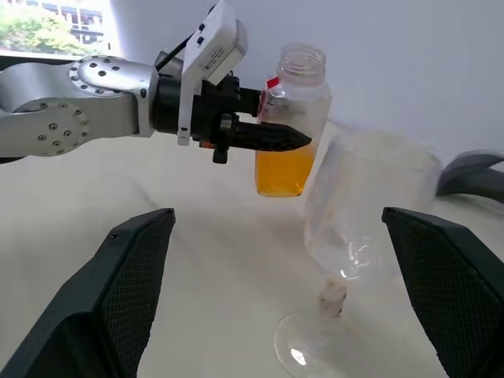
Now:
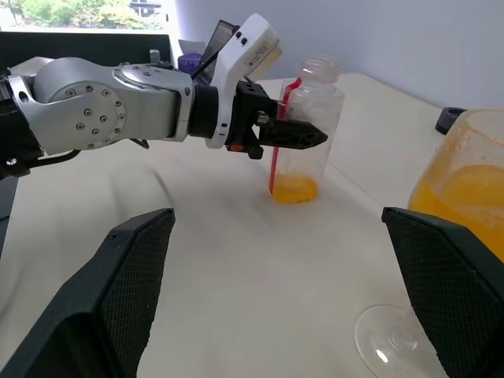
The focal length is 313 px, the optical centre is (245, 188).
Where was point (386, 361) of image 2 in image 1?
[301, 363]
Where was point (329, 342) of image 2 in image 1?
[249, 349]
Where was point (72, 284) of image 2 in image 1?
on the gripper
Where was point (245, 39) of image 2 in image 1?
moved
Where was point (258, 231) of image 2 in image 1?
[187, 250]
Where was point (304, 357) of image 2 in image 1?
[224, 365]
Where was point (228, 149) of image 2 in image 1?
moved
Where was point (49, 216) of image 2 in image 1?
out of view
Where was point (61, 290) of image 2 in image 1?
on the gripper
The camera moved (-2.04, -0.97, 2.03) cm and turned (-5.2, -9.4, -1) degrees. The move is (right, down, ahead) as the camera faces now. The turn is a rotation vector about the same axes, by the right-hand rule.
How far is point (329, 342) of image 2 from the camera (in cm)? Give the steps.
Match in image 1: (249, 349)
Lens distortion: small
Corrected for the turn = (249, 349) rotated by (5.2, 9.4, 1) degrees = (297, 317)
Parallax in x = 297 - 329 = -32 px
Pixels from centre = 297 - 245 = 52 px
Depth = (focal length * move right - pixels from centre * move ahead) / parallax = (313 * (-2.04) - 52 * 2.03) / (-32) = (-638.52 - 105.56) / (-32) = -744.08 / (-32) = 23.3 cm
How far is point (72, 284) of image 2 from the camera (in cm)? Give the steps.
Match in image 1: it moves with the camera, so can't triangulate
Depth by eye: about 6.1 cm
